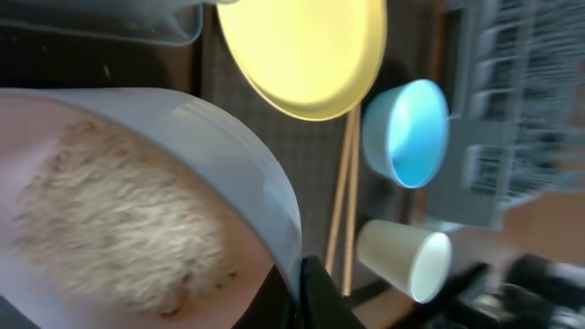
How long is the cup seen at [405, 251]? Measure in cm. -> About 10.4 cm
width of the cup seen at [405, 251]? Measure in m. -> About 0.067 m
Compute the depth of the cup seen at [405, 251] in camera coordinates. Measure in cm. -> About 30.5 cm
